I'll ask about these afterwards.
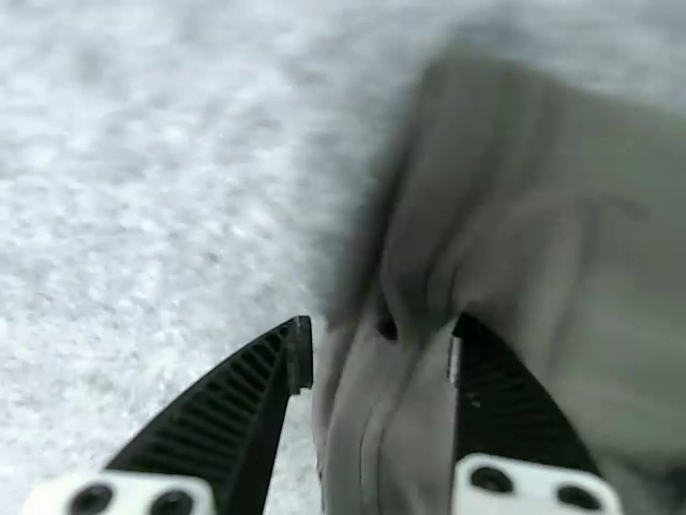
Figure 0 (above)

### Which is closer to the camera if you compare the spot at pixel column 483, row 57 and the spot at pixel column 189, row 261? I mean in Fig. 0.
the spot at pixel column 483, row 57

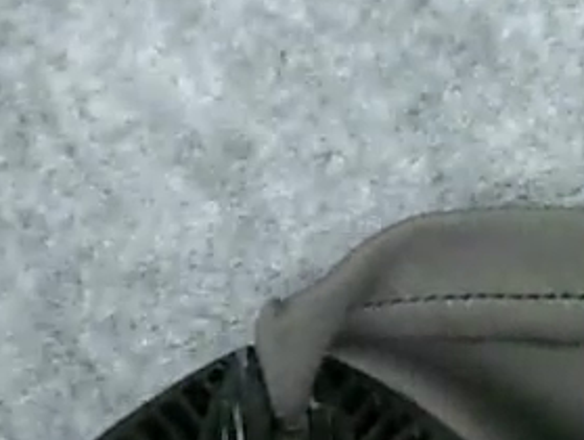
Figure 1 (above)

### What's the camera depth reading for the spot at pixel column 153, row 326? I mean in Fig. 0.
13.2 cm

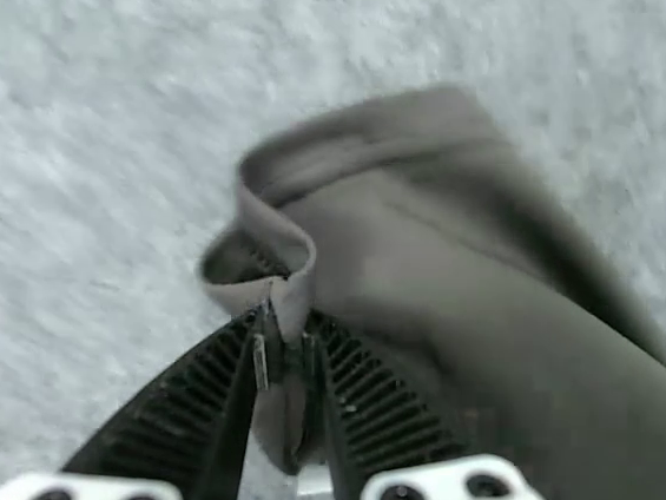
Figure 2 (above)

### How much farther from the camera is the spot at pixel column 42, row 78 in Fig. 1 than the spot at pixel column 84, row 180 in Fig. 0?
3.3 cm

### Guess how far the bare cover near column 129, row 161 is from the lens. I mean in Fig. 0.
9.6 cm

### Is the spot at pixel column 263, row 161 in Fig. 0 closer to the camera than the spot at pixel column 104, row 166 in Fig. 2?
yes

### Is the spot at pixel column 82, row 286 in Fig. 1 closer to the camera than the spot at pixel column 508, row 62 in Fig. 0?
no

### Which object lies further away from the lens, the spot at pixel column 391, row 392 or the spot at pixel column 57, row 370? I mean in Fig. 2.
the spot at pixel column 57, row 370

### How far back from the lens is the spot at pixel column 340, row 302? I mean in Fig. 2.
13.3 cm

